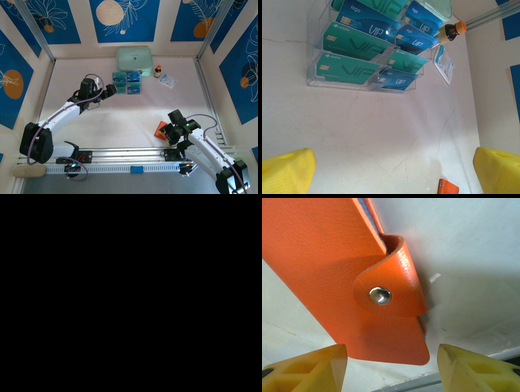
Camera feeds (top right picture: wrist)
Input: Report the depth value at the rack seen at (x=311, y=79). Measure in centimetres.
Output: About 20.3 cm.
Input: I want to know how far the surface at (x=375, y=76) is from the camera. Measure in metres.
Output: About 0.257 m.
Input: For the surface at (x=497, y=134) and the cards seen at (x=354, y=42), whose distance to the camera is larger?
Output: The surface at (x=497, y=134).
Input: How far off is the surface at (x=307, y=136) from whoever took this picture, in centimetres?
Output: About 20.1 cm.
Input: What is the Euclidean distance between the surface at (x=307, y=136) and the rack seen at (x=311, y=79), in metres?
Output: About 0.074 m.
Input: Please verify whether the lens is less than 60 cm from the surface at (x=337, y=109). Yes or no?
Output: Yes.
